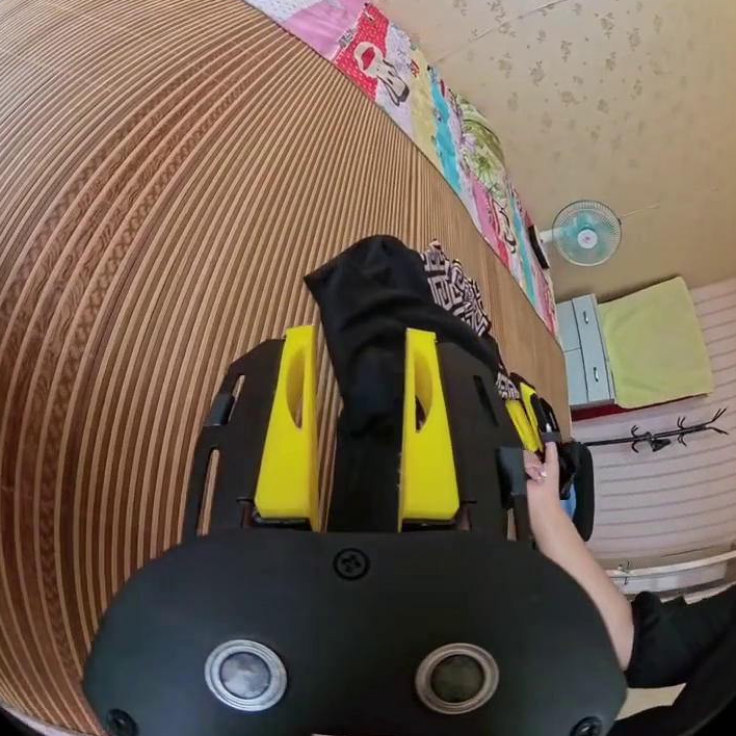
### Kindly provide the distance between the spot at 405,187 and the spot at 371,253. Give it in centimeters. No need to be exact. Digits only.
20

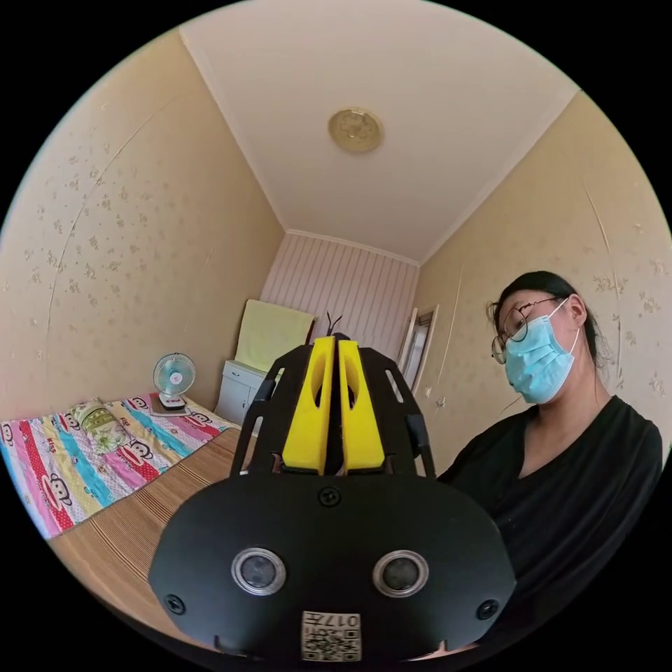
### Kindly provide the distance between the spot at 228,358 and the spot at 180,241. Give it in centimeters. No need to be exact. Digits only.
163

